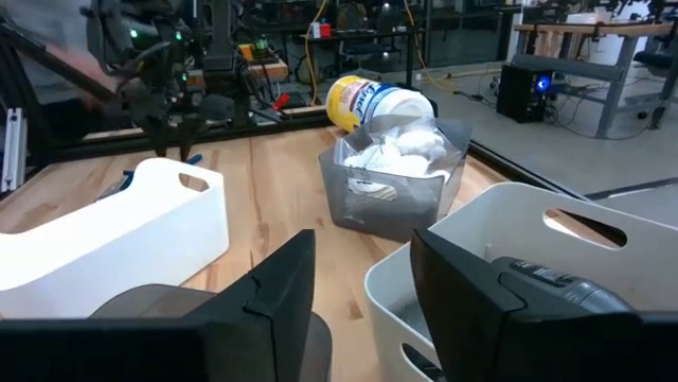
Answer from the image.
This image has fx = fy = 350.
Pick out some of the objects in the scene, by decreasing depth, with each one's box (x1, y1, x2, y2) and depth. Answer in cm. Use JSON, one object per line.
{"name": "gray workbench", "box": [513, 23, 678, 138], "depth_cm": 280.7}
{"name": "yellow wipes canister", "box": [326, 75, 433, 133], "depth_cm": 61.0}
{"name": "gray plastic bin", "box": [319, 116, 471, 242], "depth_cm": 34.1}
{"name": "white plastic bin", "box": [364, 184, 678, 382], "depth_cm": 31.3}
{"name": "white plastic bin", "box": [0, 158, 229, 318], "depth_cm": 29.9}

